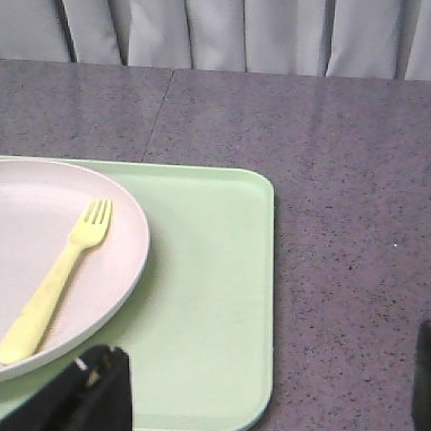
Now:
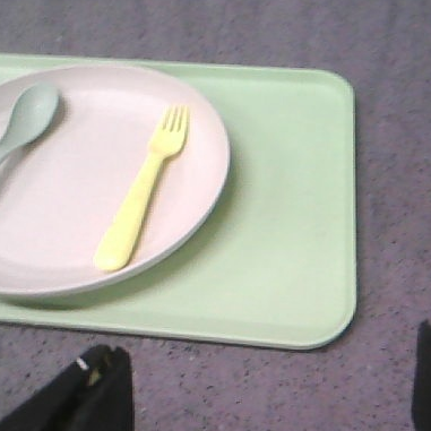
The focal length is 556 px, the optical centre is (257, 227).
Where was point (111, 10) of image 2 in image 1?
[44, 115]
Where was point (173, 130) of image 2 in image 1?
[95, 222]
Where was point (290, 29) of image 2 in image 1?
[216, 135]
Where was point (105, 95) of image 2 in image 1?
[29, 190]
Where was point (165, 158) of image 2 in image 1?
[84, 249]
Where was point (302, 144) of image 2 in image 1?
[224, 235]
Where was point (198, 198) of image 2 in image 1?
[116, 287]
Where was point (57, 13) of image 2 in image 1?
out of view
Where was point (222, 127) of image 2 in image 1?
[143, 217]
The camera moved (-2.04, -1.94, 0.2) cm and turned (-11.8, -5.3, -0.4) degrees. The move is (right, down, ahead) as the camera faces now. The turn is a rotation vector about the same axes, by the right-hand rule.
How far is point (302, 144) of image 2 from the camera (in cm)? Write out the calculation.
In image 1: (224, 235)
Lens distortion: small
With the camera's turn undone = (224, 235) rotated by (11.8, 5.3, 0.4) degrees = (276, 119)
Disparity in x = 276 - 302 = -26 px
Pixels from centre = 276 - 257 = 19 px
Depth = (focal length * move right - pixels from centre * move ahead) / disparity = (556 * (-2.04) - 19 * 0.2) / (-26) = (-1134.24 - 3.8) / (-26) = -1138.04 / (-26) = 43.8 cm
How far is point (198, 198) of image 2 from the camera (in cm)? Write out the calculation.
In image 1: (116, 287)
Lens distortion: small
With the camera's turn undone = (116, 287) rotated by (11.8, 5.3, 0.4) degrees = (170, 171)
Disparity in x = 170 - 198 = -28 px
Pixels from centre = 170 - 257 = -87 px
Depth = (focal length * move right - pixels from centre * move ahead) / disparity = (556 * (-2.04) - (-87) * 0.2) / (-28) = (-1134.24 - (-17.4)) / (-28) = -1116.84 / (-28) = 39.9 cm
